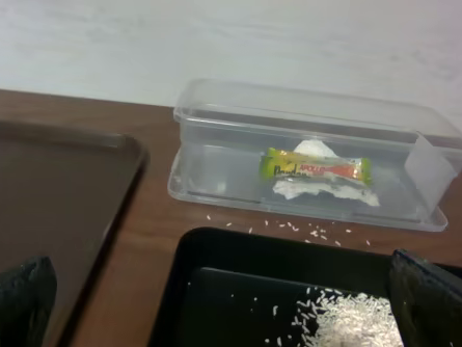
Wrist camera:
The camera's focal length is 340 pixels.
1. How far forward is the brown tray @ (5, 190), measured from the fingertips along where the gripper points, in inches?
9.9 inches in the pointing direction.
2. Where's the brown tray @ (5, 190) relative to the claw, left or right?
Hmm, left.
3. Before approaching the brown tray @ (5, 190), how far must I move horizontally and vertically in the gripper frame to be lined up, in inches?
Shift 9.2 inches to the left and 4.6 inches down.
